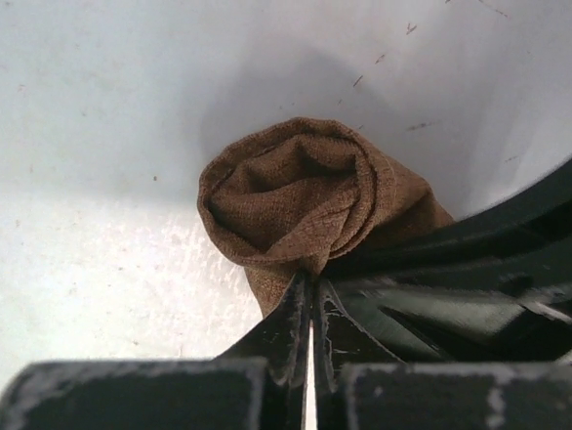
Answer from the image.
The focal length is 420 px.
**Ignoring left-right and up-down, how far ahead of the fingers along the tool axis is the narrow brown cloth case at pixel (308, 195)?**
20 millimeters

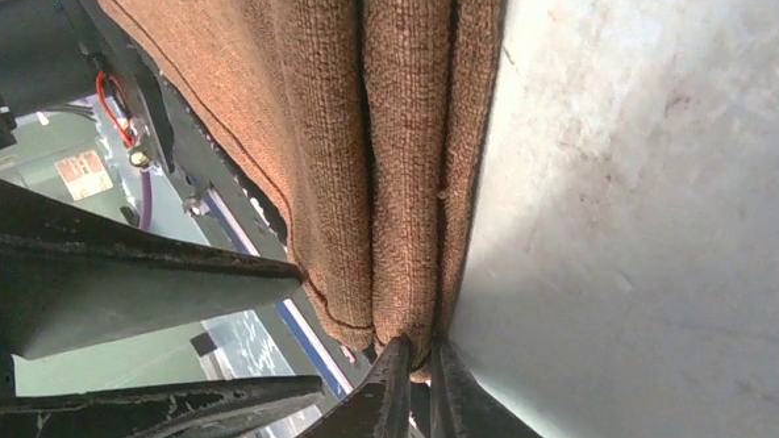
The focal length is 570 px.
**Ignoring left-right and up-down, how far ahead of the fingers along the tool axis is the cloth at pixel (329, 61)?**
6 millimeters

